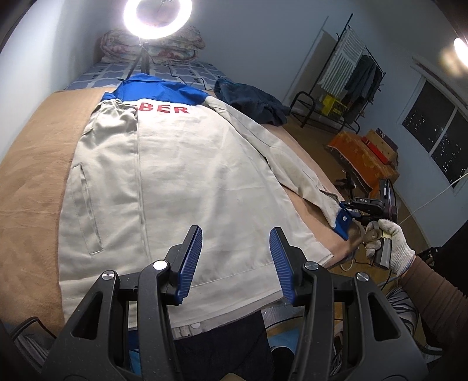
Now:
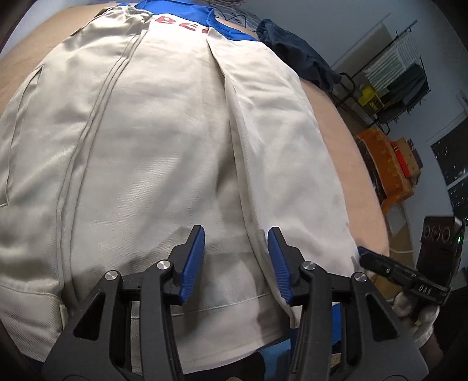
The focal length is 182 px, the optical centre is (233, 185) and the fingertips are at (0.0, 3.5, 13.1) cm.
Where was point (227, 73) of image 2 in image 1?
[204, 149]
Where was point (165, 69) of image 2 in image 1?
[165, 158]
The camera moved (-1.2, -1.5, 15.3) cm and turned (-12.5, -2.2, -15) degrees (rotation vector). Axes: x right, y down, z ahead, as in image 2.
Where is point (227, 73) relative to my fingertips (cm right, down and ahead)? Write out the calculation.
Match in image 1: (204, 149)
Lens distortion: too large to triangulate
Estimated depth ≈ 22.5 cm
Right of the camera ≈ -0.9 cm
Down from the camera ≈ -16.0 cm
From the fingertips = (right, down, depth) − fingertips = (-0.9, -16.0, 22.5) − (0.0, 3.5, 13.1) = (-0.9, -19.5, 9.4) cm
Would closing now pinch that exact spot? no
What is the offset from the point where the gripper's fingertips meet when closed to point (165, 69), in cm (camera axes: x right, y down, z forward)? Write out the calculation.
Match in image 1: (165, 158)
Lens distortion: too large to triangulate
Estimated depth ≈ 19.4 cm
Right of the camera ≈ -9.1 cm
Down from the camera ≈ -15.4 cm
From the fingertips = (right, down, depth) − fingertips = (-9.1, -15.4, 19.4) − (0.0, 3.5, 13.1) = (-9.1, -18.9, 6.3) cm
Would closing now pinch that exact spot? no
